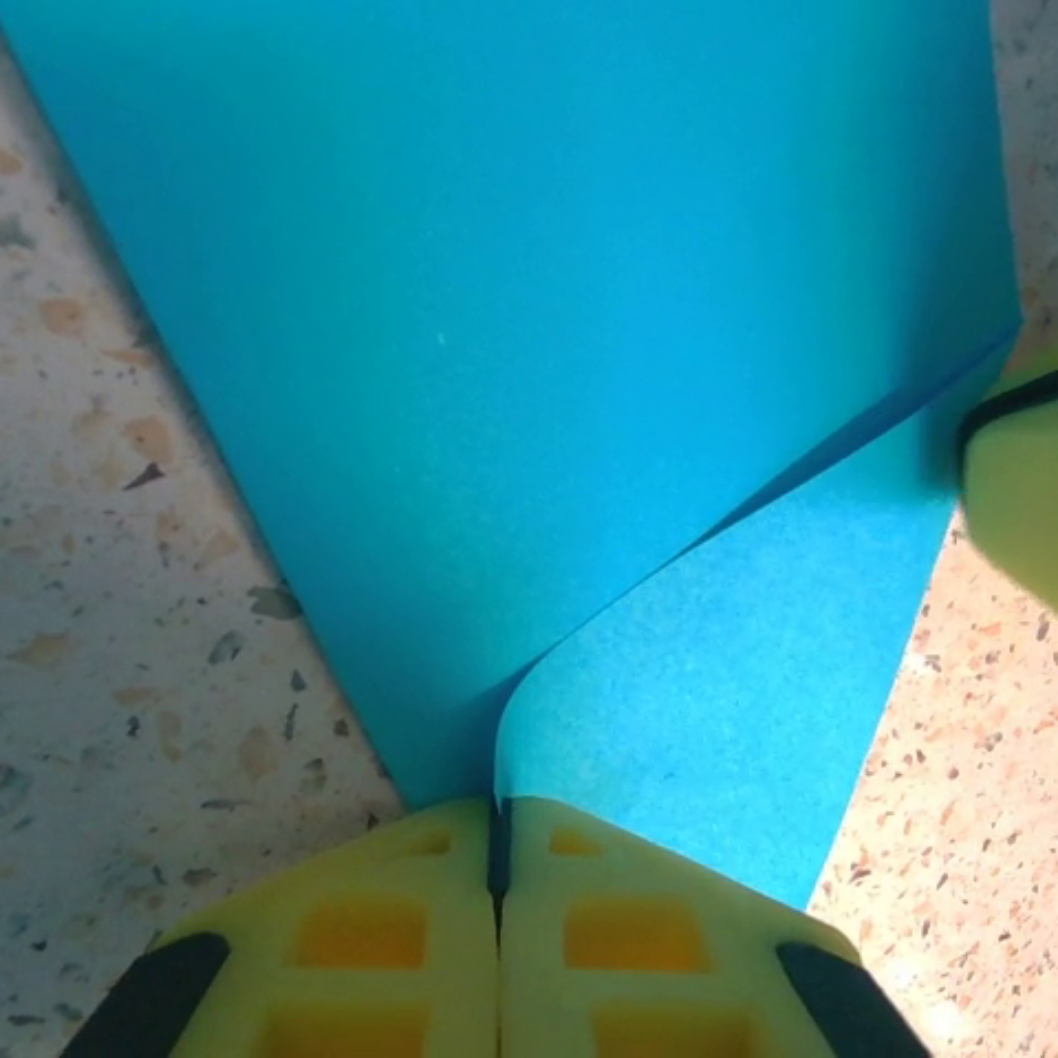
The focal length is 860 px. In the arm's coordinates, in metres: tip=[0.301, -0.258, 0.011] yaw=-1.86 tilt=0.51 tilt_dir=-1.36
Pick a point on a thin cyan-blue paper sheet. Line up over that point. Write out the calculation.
Thin cyan-blue paper sheet: at (525, 292)
Spot straight below the gripper: (493, 833)
Offset right in the image ≈ 0.003 m
Offset up in the image ≈ 0.057 m
Image right, in the arm's axes = (cos(yaw), sin(yaw)) = (cos(-1.86), sin(-1.86)) = (-0.285, -0.958)
Image up, in the arm's axes = (-sin(yaw), cos(yaw)) = (0.958, -0.285)
Move = offset right × image right + offset up × image up = 0.003 × (-0.285, -0.958) + 0.057 × (0.958, -0.285) = (0.054, -0.019) m
New position = tip + move = (0.301, -0.258) + (0.054, -0.019) = (0.355, -0.277) m
Distance to move = √(0.054² + (-0.019)²) = 0.057 m
Lined up to begin with (within 0.02 m)? 0.057 ≥ 0.02, so no
